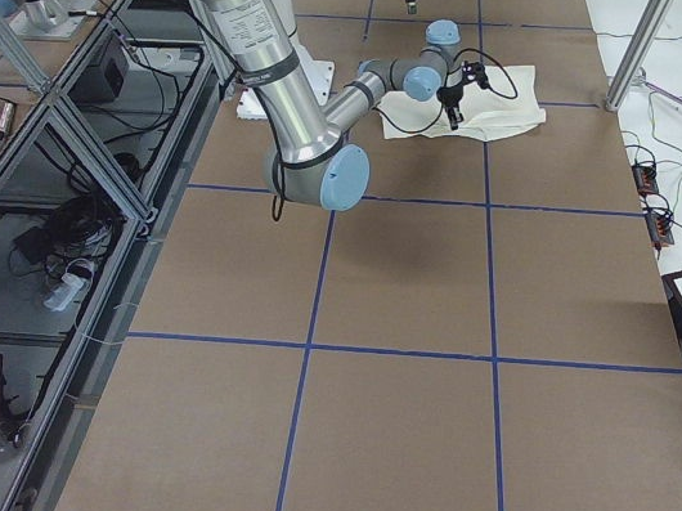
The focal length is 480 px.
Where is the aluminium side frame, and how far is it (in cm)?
(82, 160), 174.1 cm
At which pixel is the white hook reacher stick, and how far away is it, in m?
(644, 77), 1.670 m
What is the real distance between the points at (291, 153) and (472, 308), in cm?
54.6
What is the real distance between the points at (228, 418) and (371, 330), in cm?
33.0
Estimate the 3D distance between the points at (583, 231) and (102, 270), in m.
1.826
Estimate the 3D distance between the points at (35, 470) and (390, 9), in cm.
200.9
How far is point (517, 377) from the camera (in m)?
0.984
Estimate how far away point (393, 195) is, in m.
1.254
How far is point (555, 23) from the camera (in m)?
1.698
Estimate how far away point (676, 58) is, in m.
1.754
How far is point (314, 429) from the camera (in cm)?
92.7
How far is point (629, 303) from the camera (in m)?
1.079
